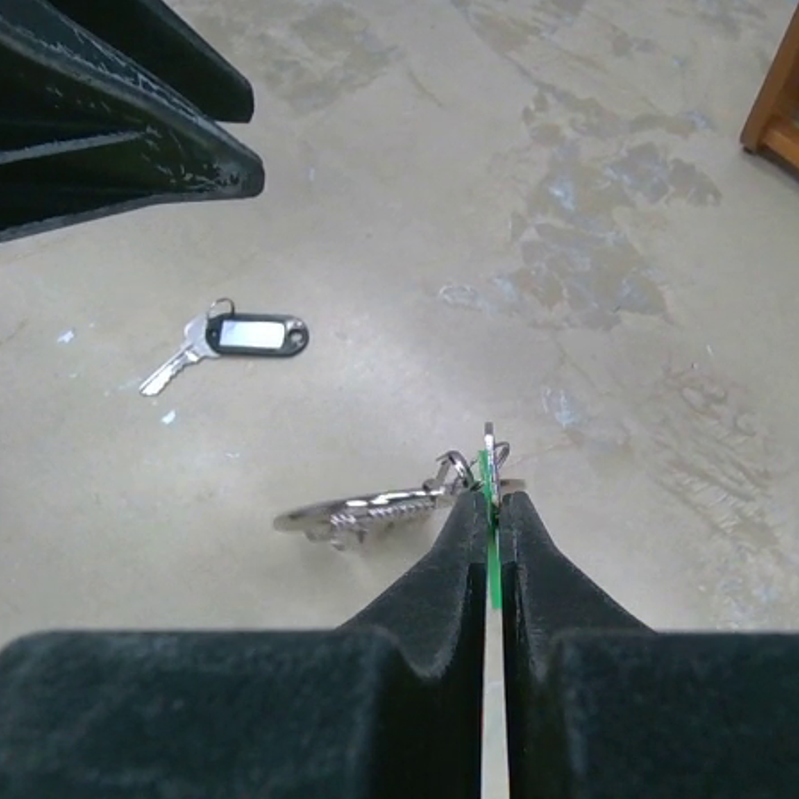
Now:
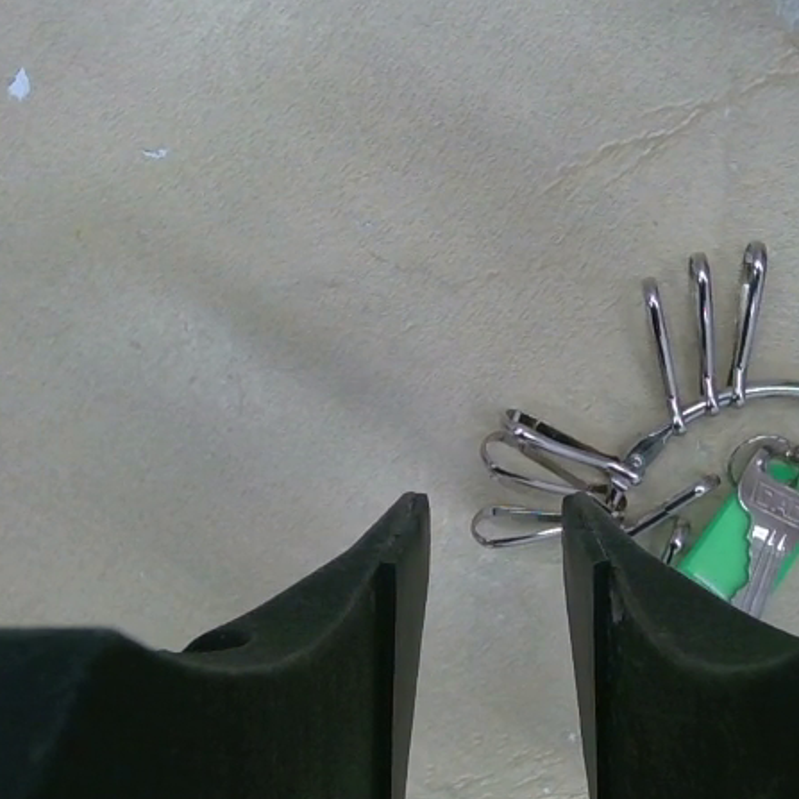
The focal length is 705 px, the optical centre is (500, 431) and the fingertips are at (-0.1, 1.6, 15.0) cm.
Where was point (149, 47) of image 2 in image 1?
[244, 407]
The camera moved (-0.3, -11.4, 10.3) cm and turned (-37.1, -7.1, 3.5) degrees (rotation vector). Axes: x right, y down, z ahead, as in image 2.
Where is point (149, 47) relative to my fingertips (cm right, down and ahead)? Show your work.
In image 1: (244, 407)
Lens distortion: small
Without the rotation = (244, 407) rotated by (37.1, 7.1, -3.5) degrees = (270, -107)
Shift in y = -107 − 47 = -154 px
Pixels from centre = -107 − 431 = -538 px
Depth = (focal length × move down − pixels from centre × move ahead) / shift = (705 × (-11.4) − (-538) × 10.3) / (-154) = (-8037 − (-5541.4)) / (-154) = -2495.6 / (-154) = 16.2 cm
Right of the camera ≈ -8.2 cm
Down from the camera ≈ -9.0 cm
Offset = (right, down, depth) − fingertips = (-8.2, -9.0, 16.2) − (-0.1, 1.6, 15.0) = (-8.1, -10.6, 1.2) cm
Is that point where the fingertips would close? no
